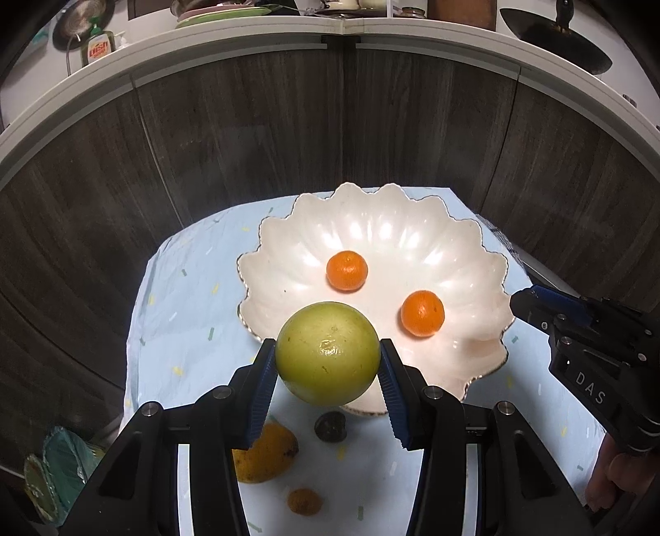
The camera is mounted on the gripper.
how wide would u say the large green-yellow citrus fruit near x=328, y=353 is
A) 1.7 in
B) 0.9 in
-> A
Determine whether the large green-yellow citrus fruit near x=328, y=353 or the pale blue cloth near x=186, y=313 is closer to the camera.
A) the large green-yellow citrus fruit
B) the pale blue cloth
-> A
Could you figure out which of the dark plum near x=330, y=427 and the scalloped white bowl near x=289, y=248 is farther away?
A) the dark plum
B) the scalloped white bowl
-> B
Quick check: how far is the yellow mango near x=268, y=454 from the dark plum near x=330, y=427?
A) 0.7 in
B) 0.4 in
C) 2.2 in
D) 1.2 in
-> C
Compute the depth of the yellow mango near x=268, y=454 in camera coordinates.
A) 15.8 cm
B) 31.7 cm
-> A
